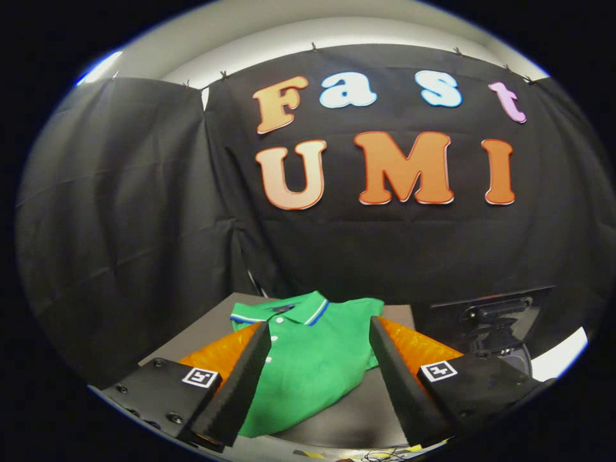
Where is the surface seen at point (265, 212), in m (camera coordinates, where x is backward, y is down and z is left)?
(-1.027, -0.105, 0.212)

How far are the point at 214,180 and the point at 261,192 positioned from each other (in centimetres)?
27.1

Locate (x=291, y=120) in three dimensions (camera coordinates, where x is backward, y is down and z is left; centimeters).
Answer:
(-83.1, -57.7, 8.0)

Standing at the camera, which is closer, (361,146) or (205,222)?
(361,146)

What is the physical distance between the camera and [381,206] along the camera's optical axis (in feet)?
2.608

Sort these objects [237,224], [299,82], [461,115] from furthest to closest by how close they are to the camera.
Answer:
[237,224], [299,82], [461,115]

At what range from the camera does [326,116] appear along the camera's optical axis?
775mm

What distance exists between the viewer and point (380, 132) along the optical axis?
712mm

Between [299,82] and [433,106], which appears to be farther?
[299,82]

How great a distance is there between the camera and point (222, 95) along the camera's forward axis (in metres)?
0.882

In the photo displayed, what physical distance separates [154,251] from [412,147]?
114.9 centimetres

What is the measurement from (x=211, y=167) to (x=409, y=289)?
1182mm

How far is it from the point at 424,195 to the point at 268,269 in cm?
90.7

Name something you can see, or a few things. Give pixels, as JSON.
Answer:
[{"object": "green polo shirt", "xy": [307, 360]}, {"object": "grey table", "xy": [350, 417]}]

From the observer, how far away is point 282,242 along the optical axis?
1048 mm

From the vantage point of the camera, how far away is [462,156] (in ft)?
1.995

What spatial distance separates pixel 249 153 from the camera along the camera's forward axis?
37.67 inches

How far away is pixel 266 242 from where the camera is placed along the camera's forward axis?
1.116 m
